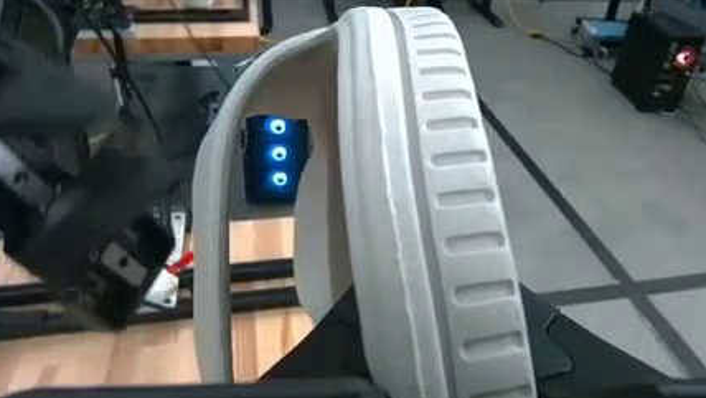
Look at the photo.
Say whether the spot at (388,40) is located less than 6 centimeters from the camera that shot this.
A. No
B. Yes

A

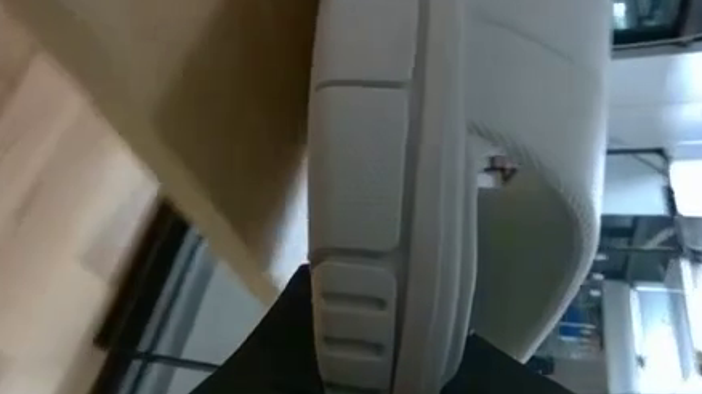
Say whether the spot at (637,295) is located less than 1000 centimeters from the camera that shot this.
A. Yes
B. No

A

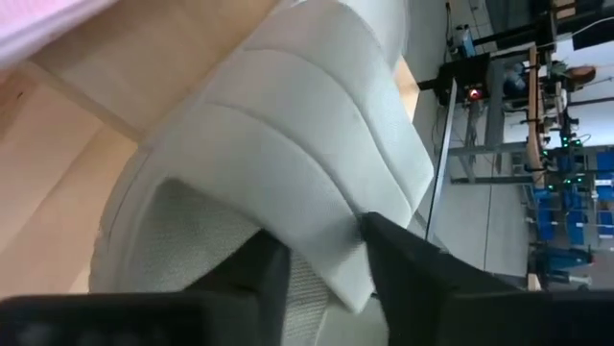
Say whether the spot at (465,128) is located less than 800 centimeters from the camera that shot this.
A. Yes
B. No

A

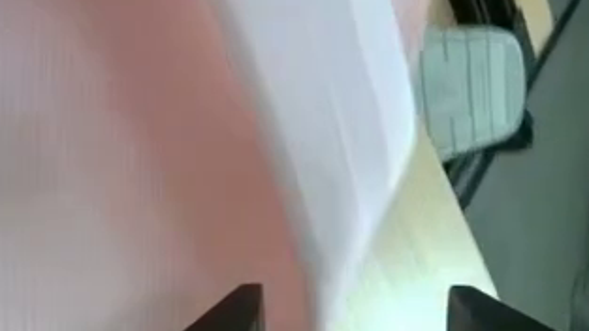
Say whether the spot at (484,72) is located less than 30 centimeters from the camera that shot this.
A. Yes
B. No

B

